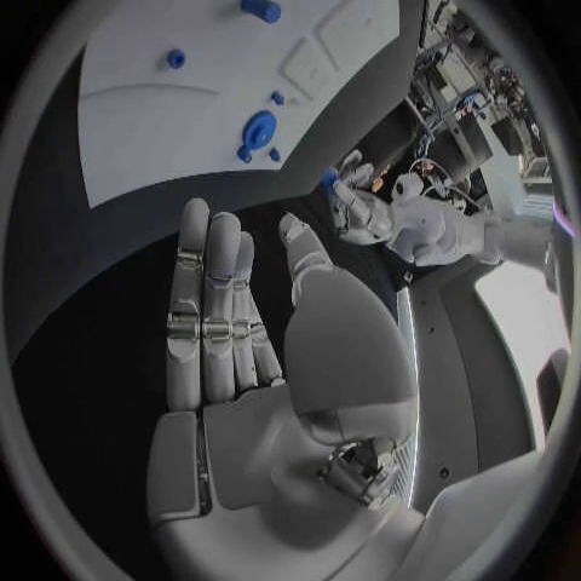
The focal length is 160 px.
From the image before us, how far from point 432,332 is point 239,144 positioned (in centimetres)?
233.7

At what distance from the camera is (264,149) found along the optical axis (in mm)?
269

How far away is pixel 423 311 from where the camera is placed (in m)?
1.85

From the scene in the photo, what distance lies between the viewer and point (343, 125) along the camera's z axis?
37.0 cm

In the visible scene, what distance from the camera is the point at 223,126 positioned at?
167mm

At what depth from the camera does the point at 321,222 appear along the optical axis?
1442mm

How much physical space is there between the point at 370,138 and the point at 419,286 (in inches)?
88.52

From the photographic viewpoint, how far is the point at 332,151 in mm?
496

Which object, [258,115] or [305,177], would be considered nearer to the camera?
[258,115]

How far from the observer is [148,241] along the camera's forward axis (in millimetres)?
229

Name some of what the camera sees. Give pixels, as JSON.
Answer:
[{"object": "open palm", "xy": [242, 401]}]

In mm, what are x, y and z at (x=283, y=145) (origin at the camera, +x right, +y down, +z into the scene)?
(-8, -247, 298)

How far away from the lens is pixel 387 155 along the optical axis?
0.96 m

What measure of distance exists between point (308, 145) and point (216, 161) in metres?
0.27

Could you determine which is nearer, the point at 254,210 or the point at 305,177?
the point at 305,177

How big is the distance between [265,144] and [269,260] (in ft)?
2.15

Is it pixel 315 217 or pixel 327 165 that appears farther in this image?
pixel 315 217

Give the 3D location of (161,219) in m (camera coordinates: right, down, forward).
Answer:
(-0.216, -0.096, 0.220)
